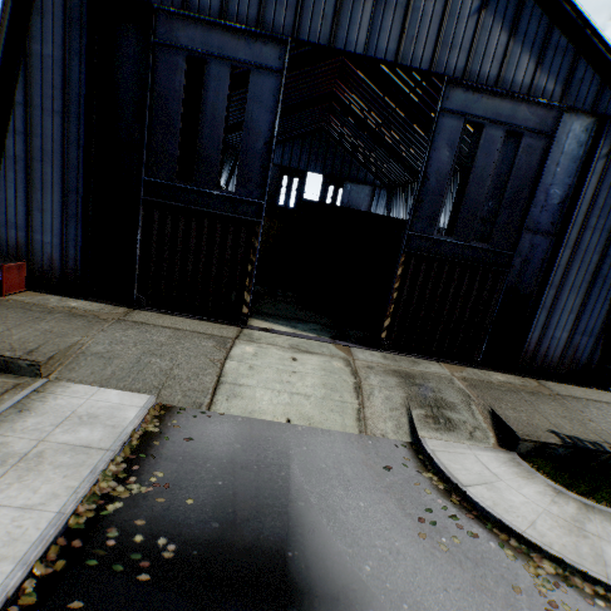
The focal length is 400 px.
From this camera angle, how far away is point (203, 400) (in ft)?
37.4

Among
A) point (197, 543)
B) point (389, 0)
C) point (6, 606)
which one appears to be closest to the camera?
point (6, 606)

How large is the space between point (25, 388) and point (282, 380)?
6.85 m

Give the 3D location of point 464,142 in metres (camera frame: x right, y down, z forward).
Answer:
(11.52, -11.57, 29.73)

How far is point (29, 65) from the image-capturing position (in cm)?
1489

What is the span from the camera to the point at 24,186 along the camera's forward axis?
15.8m

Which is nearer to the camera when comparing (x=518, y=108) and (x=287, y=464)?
(x=287, y=464)

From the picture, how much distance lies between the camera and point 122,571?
596 centimetres

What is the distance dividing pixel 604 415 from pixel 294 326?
1274 centimetres

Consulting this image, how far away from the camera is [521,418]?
1287cm

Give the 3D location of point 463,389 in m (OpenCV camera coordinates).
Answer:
(5.85, 3.18, 14.50)

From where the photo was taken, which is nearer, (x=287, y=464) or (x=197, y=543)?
(x=197, y=543)

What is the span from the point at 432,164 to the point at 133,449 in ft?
45.6

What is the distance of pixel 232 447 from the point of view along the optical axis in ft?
31.6

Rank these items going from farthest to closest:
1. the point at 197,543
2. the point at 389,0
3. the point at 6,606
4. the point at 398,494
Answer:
the point at 389,0
the point at 398,494
the point at 197,543
the point at 6,606

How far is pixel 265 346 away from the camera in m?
15.0

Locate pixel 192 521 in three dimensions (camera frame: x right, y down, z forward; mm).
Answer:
(-2083, 4015, 7162)

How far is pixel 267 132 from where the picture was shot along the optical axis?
15.3 m

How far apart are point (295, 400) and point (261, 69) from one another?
37.9ft

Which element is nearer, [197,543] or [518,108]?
[197,543]

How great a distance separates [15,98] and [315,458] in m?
16.2

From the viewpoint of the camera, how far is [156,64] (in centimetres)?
1478

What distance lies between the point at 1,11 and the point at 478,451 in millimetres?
20549
